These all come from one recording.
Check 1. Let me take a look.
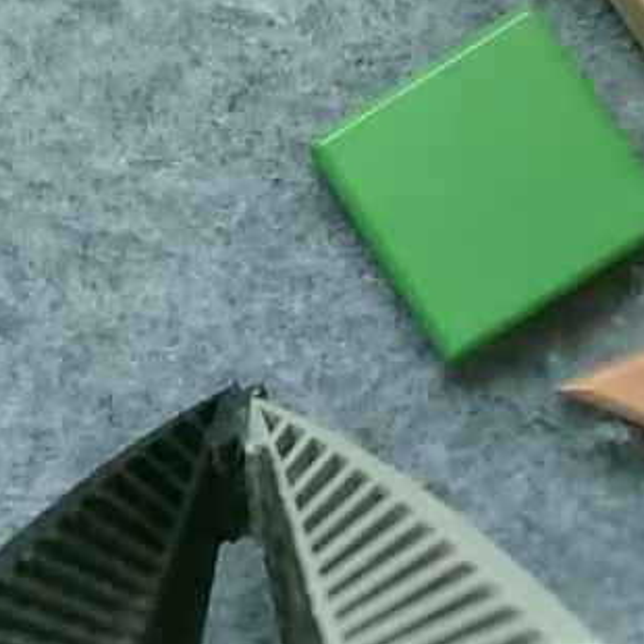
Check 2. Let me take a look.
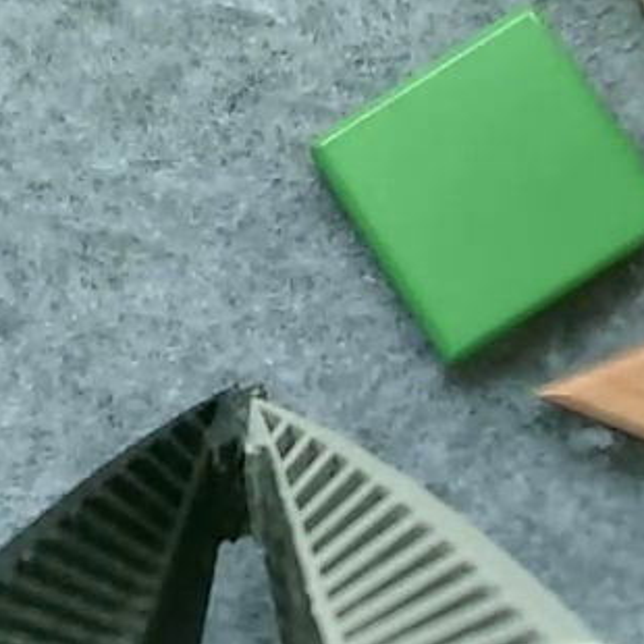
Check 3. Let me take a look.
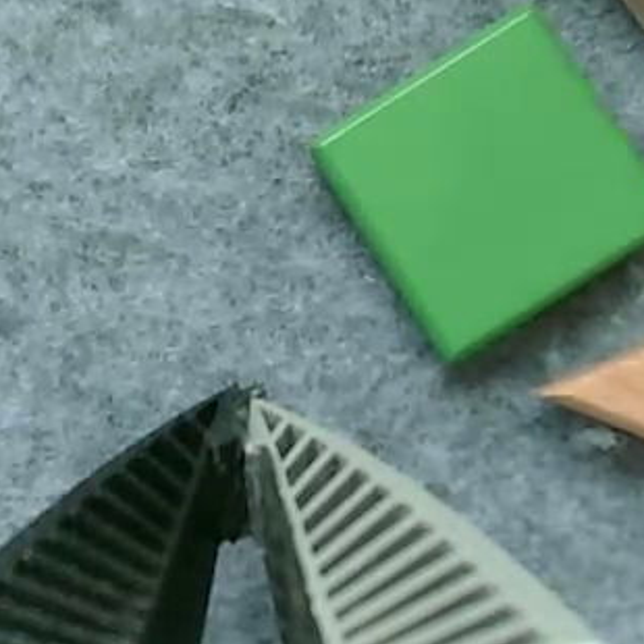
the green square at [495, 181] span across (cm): 3.5
